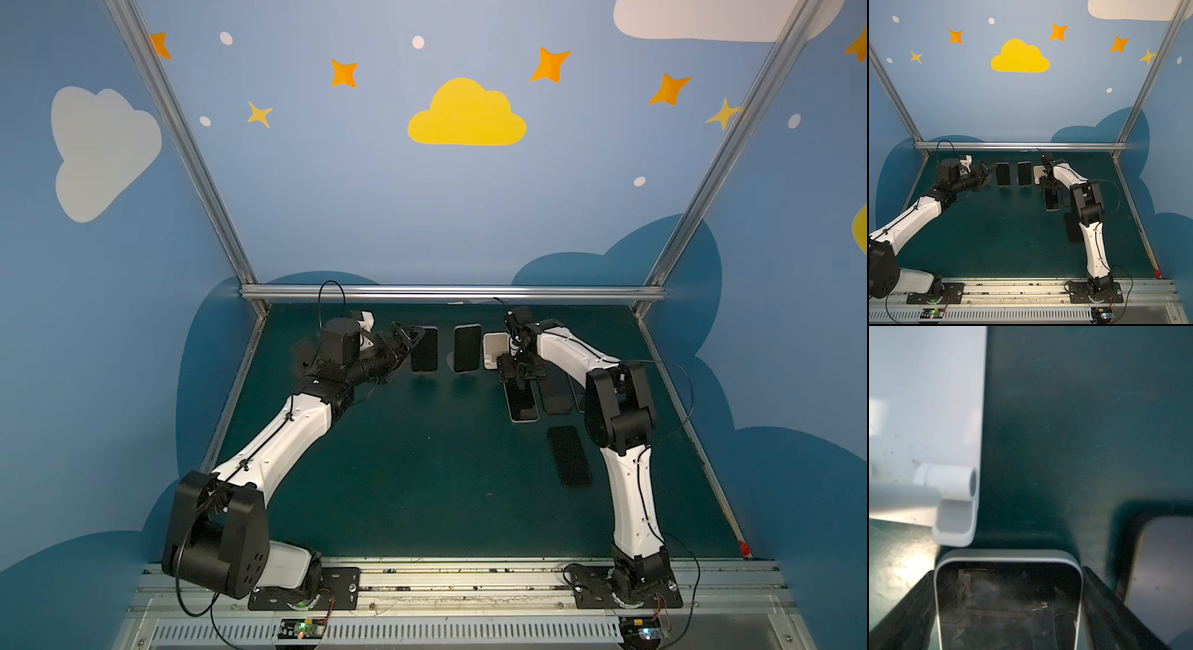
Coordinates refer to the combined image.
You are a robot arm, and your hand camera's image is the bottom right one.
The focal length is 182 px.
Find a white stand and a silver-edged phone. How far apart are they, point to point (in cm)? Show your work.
White stand: pixel (906, 410), depth: about 7.5 cm
Silver-edged phone: pixel (1007, 606), depth: about 8.6 cm
Offset across the image: about 9.3 cm
Depth offset = 8.6 - 7.5 = 1.1 cm
Straight-line distance = sqrt(offset across the image^2 + depth offset^2) = sqrt(9.3^2 + 1.1^2) = 9.4 cm
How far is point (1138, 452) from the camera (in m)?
0.086
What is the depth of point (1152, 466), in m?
0.087
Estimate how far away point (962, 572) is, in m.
0.083
